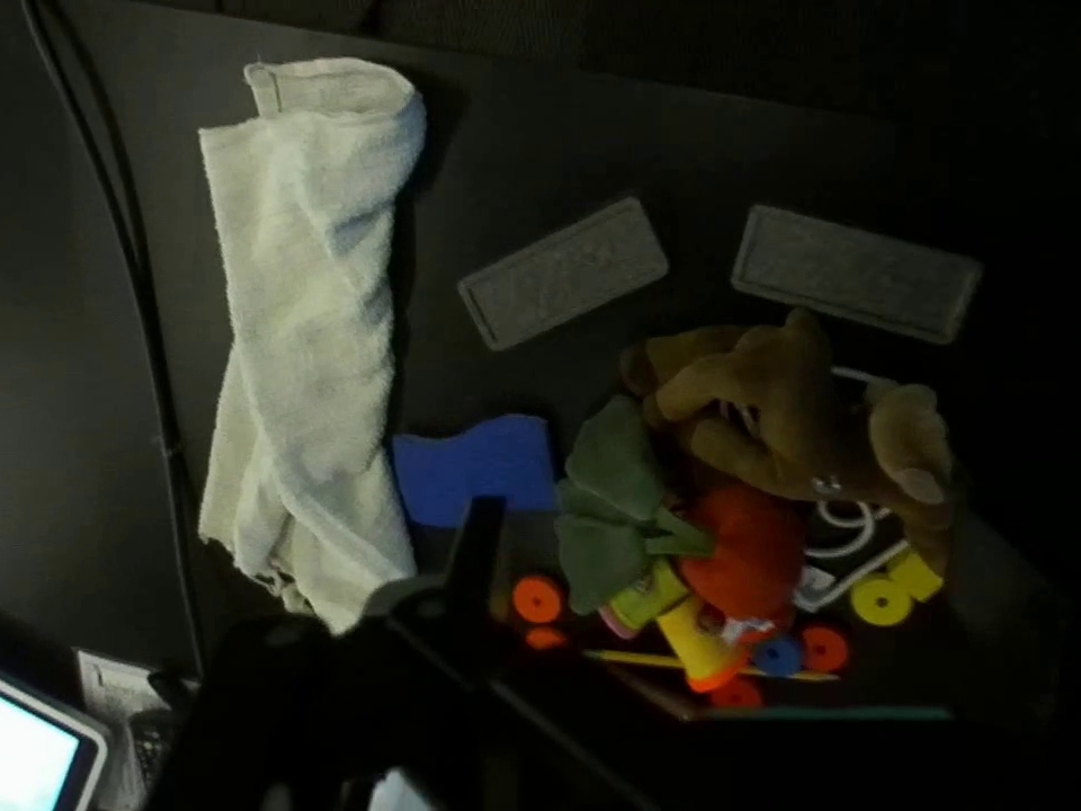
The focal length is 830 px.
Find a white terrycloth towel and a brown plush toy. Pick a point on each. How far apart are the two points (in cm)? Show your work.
White terrycloth towel: pixel (307, 167), depth ≈ 49.0 cm
Brown plush toy: pixel (819, 448), depth ≈ 45.8 cm
Gap across the image ≈ 33.7 cm
Depth gap = 49.0 − 45.8 = 3.2 cm
Total distance = √(gap across the image² + depth gap²) = √(33.7² + 3.2²) = 33.9 cm
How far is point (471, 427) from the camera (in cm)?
56.9
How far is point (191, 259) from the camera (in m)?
0.577
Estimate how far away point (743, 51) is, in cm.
115.3
